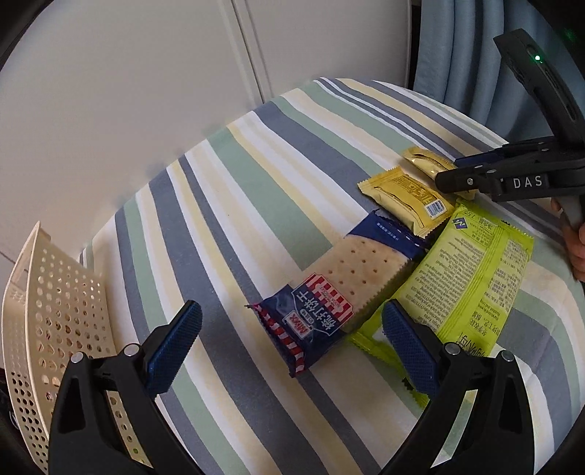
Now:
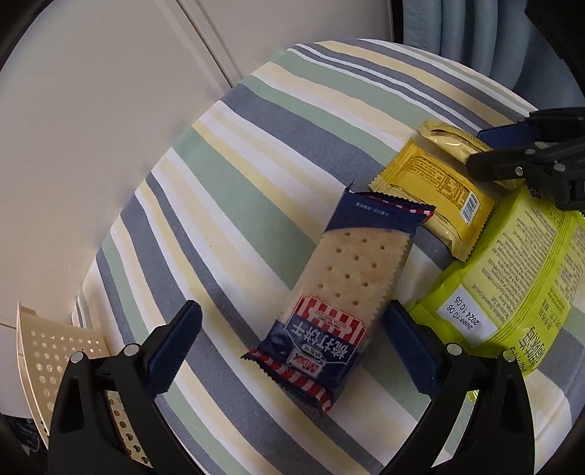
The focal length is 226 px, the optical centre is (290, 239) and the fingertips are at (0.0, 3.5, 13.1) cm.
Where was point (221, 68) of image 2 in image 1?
[258, 85]
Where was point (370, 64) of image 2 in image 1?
[377, 102]
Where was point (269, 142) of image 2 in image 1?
[288, 150]
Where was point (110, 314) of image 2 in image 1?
[117, 263]
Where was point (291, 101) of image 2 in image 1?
[310, 122]
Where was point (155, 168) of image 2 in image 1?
[188, 153]
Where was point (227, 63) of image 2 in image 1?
[264, 82]
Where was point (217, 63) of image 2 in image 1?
[257, 81]
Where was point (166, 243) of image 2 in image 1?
[188, 210]
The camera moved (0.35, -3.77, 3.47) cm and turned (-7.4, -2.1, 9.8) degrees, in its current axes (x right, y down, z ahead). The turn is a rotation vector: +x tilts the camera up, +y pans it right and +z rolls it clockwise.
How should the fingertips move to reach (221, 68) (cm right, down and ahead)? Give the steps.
Same point in image 1: (258, 85)
Lens distortion: too large to triangulate
Depth by eye ~ 17.6 cm
Right of the camera ~ -7.2 cm
Down from the camera ~ -17.9 cm
Offset = (right, down, depth) - fingertips = (-7.2, -17.9, 17.6) - (0.0, 3.5, 13.1) = (-7.2, -21.4, 4.5) cm
Between the fingers? no
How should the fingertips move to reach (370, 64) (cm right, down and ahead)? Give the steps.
Same point in image 1: (377, 102)
Lens distortion: too large to triangulate
Depth by eye ~ 16.1 cm
Right of the camera ~ 7.9 cm
Down from the camera ~ -17.3 cm
Offset = (right, down, depth) - fingertips = (7.9, -17.3, 16.1) - (0.0, 3.5, 13.1) = (7.9, -20.8, 3.0) cm
Between the fingers? no
